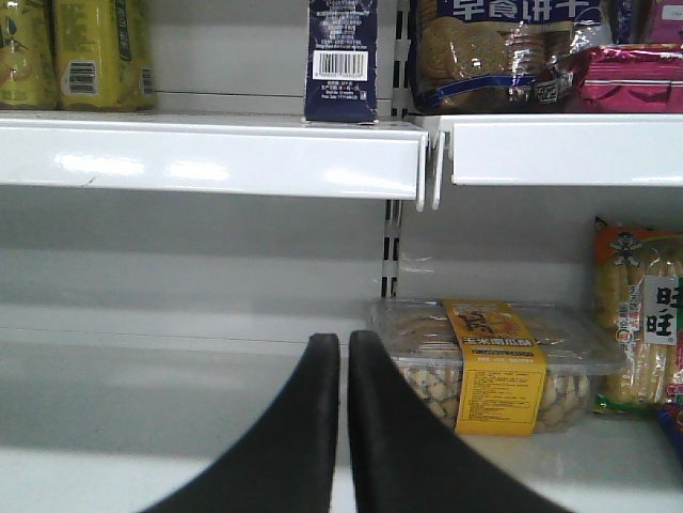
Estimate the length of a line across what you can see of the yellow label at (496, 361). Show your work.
Physical size ≈ 14.5 cm
Edge pixels: (490, 301), (504, 434)
Size in pixels = √((504 - 490)² + (434 - 301)²) = 134 px
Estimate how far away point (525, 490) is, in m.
0.063
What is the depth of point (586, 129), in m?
0.234
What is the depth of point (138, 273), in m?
0.653
